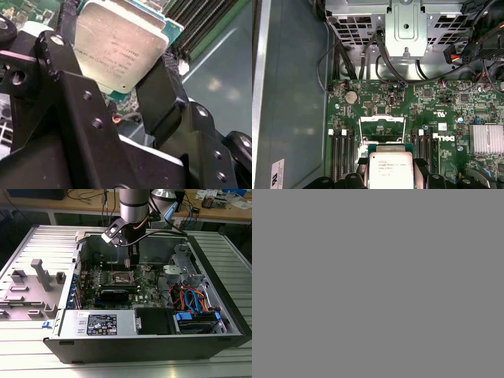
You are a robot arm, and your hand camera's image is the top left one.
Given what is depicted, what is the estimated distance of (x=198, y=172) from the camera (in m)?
0.09

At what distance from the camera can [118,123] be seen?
0.33 m

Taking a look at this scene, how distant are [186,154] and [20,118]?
0.178ft

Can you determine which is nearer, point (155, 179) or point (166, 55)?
point (155, 179)

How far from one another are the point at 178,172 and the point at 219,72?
0.535ft

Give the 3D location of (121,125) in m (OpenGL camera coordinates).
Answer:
(-0.005, -0.031, -0.335)

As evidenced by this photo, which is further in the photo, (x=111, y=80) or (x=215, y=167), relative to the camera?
(x=111, y=80)

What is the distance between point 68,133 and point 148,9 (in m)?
0.09

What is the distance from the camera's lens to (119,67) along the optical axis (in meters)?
0.15

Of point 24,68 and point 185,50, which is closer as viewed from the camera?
point 24,68

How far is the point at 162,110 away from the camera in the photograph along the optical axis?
5.37 inches

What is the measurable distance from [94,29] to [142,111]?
43 millimetres

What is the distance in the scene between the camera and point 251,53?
8.77 inches

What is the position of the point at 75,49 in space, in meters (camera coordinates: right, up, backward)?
(-0.023, 0.021, -0.144)

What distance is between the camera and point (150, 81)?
5.96 inches

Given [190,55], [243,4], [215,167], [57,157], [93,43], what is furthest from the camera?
[190,55]

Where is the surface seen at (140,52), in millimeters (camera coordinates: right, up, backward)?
(6, 19, -147)

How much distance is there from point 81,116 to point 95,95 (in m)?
0.01

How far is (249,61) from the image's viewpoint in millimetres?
222

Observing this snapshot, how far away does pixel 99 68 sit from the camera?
15.2 centimetres

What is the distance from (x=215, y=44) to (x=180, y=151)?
0.17m

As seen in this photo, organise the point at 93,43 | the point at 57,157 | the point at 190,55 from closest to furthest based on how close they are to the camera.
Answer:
1. the point at 57,157
2. the point at 93,43
3. the point at 190,55

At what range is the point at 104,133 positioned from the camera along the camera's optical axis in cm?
7.8
